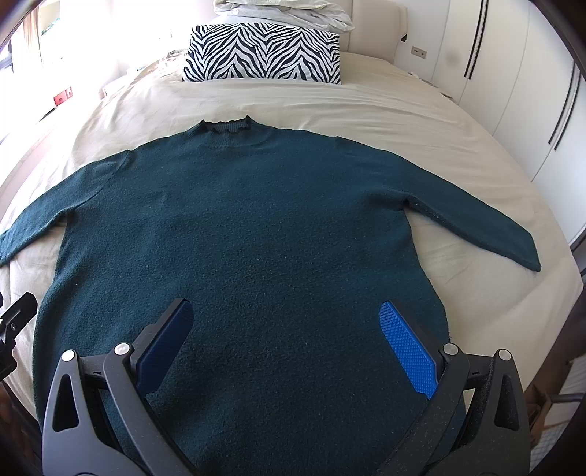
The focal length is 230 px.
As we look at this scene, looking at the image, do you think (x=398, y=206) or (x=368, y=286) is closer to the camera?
(x=368, y=286)

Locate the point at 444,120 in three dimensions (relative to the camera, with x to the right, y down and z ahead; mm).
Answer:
(537, -394, 563)

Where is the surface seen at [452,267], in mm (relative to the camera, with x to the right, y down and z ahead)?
(218, 43, 239)

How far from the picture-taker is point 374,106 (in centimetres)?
52.6

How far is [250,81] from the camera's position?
1.953 feet

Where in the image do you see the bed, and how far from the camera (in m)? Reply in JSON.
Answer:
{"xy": [403, 109], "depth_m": 0.544}

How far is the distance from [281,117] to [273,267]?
1.143ft

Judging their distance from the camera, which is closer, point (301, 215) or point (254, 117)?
point (301, 215)

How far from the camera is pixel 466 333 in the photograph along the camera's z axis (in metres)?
0.19

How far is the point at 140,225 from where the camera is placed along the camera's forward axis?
24.0 centimetres

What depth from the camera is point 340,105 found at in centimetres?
50.2

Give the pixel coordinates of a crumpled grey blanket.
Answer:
[286,11]

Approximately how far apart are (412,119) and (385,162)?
0.31 meters

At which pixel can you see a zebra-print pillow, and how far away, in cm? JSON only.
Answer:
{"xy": [264, 51], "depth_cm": 56.5}

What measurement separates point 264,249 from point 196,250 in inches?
2.82

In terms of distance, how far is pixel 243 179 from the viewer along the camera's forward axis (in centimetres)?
30.2

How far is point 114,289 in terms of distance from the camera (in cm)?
18.5

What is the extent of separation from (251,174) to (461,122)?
33.94 inches

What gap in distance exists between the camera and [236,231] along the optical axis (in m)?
0.24

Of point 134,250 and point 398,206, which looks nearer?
point 134,250
